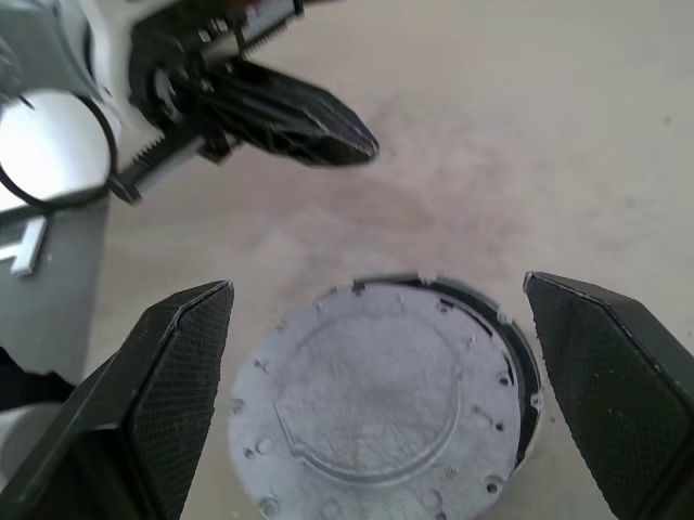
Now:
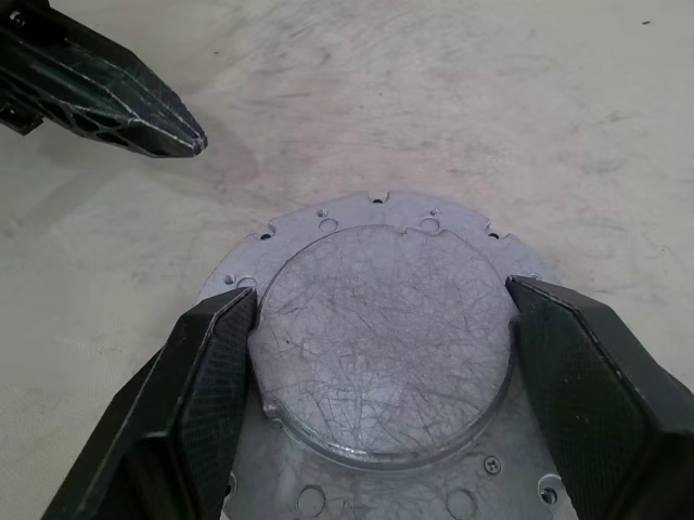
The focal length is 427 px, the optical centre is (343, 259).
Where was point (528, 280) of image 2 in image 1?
on the gripper
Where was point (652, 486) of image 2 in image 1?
on the gripper
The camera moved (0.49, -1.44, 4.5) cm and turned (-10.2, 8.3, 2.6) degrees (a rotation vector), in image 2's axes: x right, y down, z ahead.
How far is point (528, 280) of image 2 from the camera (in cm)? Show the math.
Match in image 1: it moves with the camera, so can't triangulate
Estimated depth ~ 9.6 cm
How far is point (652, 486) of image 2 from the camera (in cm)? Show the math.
Match in image 1: it moves with the camera, so can't triangulate
Estimated depth ~ 5.7 cm
